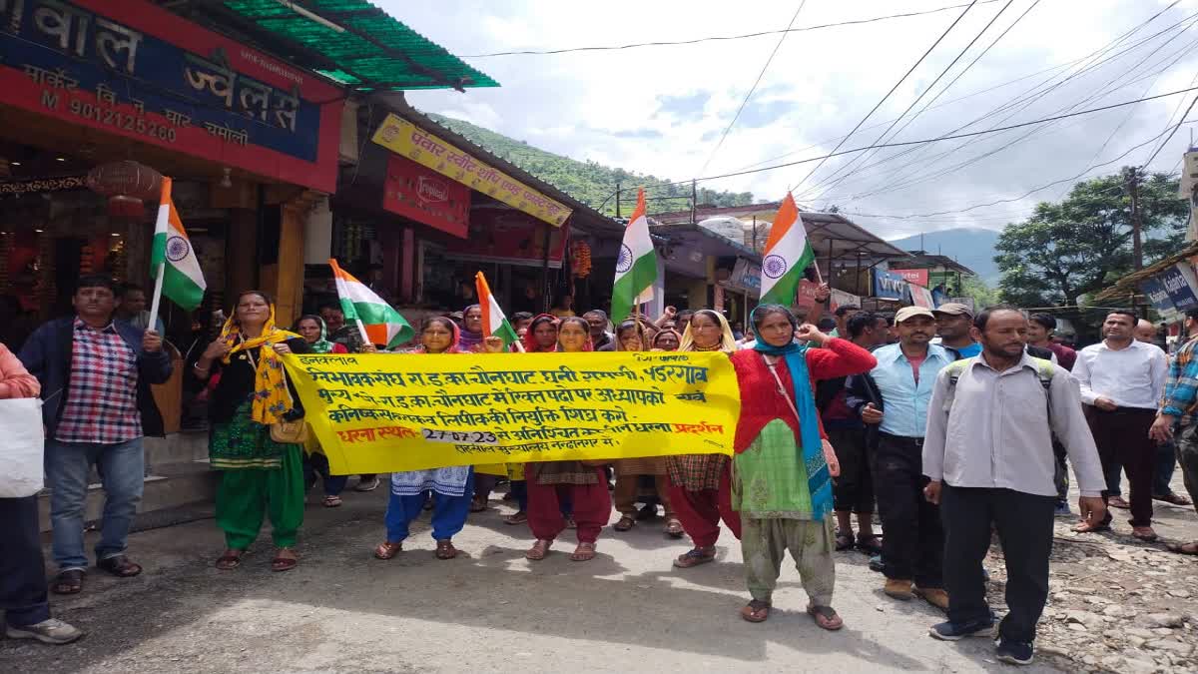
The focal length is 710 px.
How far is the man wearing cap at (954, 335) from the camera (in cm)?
418.4
